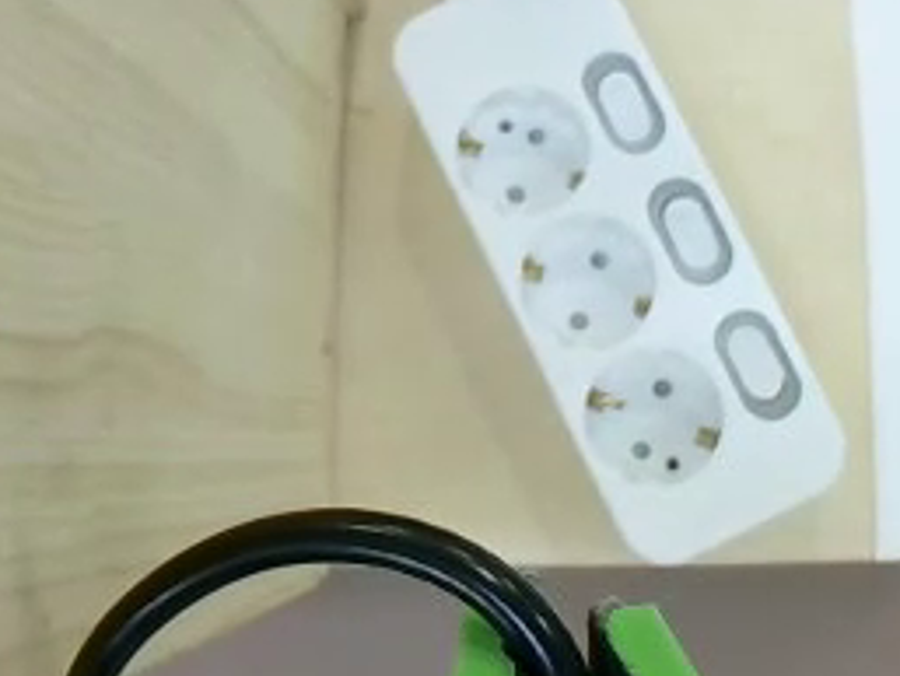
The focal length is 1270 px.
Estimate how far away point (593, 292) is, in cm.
34.8
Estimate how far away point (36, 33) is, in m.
0.18
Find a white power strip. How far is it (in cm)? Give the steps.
Location: (688, 390)
Edges: (509, 305), (722, 199)
Apparent size = √((722 - 509)² + (305 - 199)²) = 238 px
True size ≈ 6.6 cm
Depth = focal length × true size / apparent size = 1270 × 6.6 / 238 = 35.2 cm
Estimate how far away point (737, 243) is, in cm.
34.7
